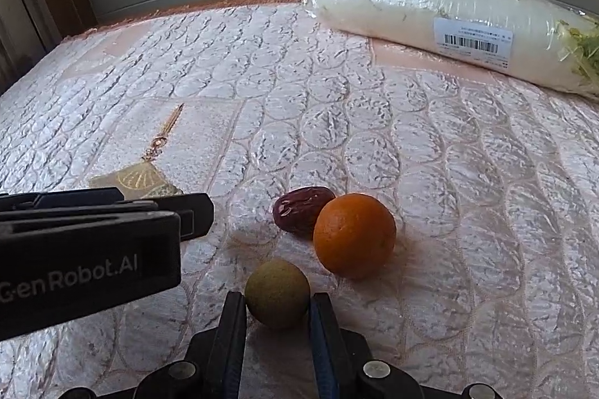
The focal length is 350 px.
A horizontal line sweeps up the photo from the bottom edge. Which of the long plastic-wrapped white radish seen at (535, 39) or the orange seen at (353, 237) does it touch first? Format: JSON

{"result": "the orange"}

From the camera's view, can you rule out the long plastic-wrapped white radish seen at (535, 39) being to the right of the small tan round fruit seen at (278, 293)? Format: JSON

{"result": "no"}

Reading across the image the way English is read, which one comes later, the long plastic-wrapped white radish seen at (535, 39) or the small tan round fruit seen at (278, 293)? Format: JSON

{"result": "the long plastic-wrapped white radish"}

